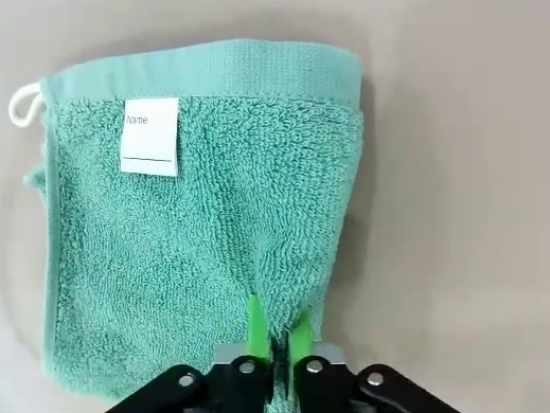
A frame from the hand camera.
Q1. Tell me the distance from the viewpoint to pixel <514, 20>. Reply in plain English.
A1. Approximately 10.8 cm.

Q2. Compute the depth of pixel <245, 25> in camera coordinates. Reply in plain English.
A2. Close to 14.4 cm.

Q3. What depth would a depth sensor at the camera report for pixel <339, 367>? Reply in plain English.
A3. I'd say 9.9 cm.

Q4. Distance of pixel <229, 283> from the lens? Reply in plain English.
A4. That's 14.6 cm.

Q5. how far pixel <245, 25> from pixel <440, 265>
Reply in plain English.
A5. Just about 12.5 cm.

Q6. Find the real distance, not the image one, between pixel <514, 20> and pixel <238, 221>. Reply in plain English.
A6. My estimate is 12.7 cm.

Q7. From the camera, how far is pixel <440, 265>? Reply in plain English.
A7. 14.5 cm.

